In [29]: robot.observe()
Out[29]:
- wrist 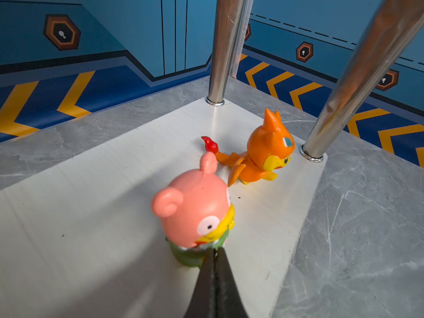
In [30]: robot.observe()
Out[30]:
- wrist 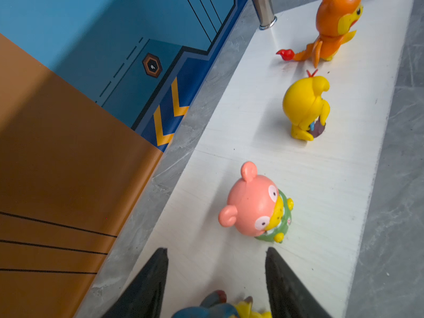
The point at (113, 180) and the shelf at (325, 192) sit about 37.7 centimetres from each other.
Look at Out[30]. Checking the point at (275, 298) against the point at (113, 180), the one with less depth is the point at (275, 298).
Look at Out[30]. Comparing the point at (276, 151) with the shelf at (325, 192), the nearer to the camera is the shelf at (325, 192).
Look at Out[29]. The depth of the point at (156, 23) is 37.1 centimetres.
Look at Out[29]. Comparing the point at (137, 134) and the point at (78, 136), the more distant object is the point at (78, 136).
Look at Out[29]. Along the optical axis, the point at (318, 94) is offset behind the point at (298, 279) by 31.7 centimetres.
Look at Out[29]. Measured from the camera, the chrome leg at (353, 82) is 16.5 centimetres away.
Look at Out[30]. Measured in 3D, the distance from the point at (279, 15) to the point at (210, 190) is 29.9 centimetres.
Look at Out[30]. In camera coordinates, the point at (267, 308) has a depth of 13.6 centimetres.
